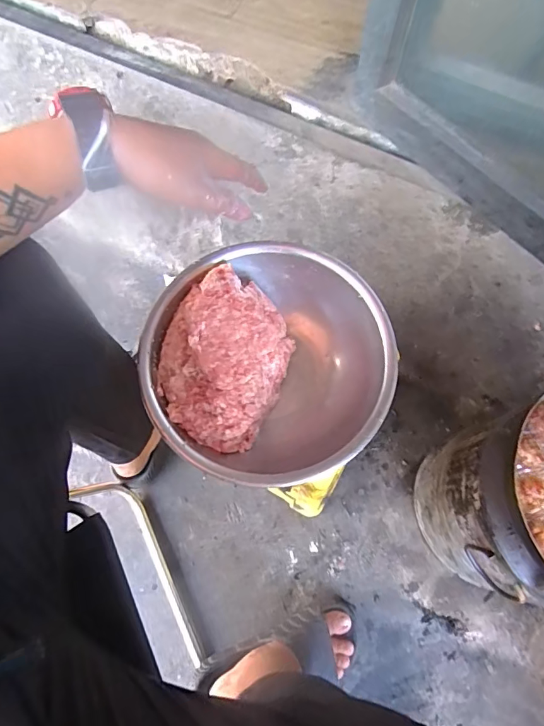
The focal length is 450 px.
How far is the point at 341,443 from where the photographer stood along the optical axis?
20.29 inches

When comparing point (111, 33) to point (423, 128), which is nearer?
point (423, 128)

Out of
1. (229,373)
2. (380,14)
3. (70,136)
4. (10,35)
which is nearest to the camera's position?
(70,136)

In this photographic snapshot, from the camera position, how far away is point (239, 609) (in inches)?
30.13

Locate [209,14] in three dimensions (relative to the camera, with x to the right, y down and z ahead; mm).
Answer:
(-147, -825, 1060)

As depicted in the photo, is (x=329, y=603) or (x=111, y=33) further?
(x=111, y=33)

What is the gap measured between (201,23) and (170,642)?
1.318 m

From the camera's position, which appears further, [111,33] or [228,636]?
[111,33]

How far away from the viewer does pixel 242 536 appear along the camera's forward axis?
0.804 m

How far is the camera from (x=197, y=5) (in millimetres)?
1073

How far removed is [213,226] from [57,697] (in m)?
0.842

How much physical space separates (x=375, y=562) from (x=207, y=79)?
44.33 inches

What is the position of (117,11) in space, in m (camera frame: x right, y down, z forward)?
(-0.386, -0.875, 1.115)

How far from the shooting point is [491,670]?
2.437ft

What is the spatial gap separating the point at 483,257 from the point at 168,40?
858 mm

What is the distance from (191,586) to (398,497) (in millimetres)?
402

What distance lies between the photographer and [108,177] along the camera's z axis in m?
0.371

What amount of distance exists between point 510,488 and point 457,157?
0.583m

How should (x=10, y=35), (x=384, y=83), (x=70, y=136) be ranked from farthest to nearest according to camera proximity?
(x=10, y=35) > (x=384, y=83) > (x=70, y=136)

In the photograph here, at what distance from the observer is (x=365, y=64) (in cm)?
83.8

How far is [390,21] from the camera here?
71.8 cm

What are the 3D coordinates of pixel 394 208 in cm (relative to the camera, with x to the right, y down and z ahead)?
(25.1, -31.6, 91.5)

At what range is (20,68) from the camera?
1.089 m
